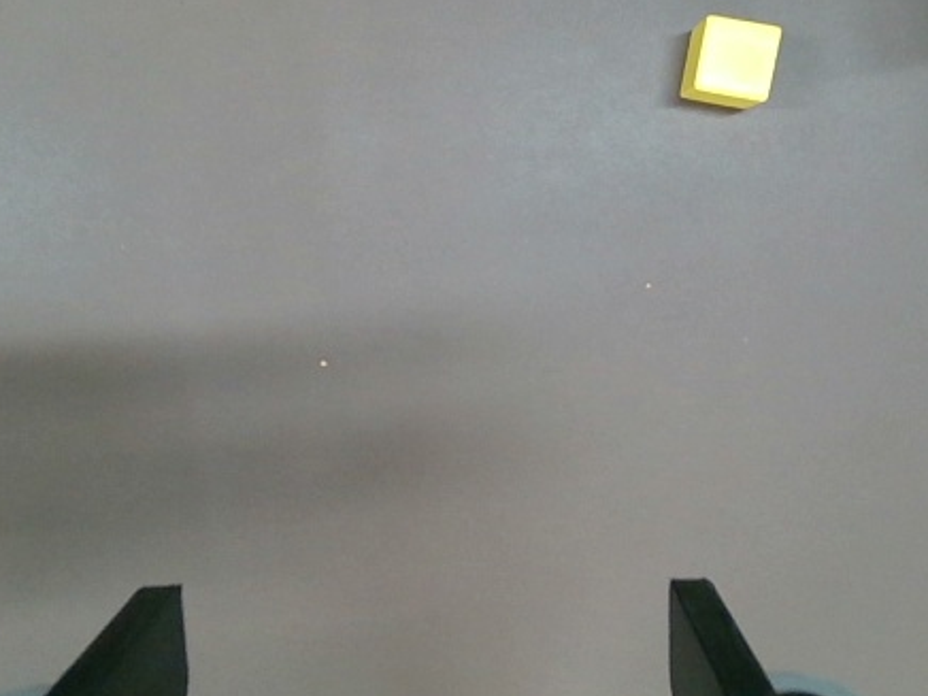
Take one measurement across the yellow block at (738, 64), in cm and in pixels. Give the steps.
Actual size ≈ 5.7 cm
Endpoints: (686, 55), (774, 71)
Apparent size = √((774 − 686)² + (71 − 55)²) = 89 px
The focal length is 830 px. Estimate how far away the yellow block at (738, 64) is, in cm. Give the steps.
Depth = focal length × actual size / apparent size = 830 × 5.7 / 89 = 53.2 cm
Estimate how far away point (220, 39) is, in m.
0.586
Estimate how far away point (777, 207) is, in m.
0.586
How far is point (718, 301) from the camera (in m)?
0.596
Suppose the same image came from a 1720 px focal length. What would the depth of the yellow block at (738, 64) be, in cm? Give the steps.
Depth = focal length × actual size / apparent size = 1720 × 5.7 / 89 = 110.2 cm
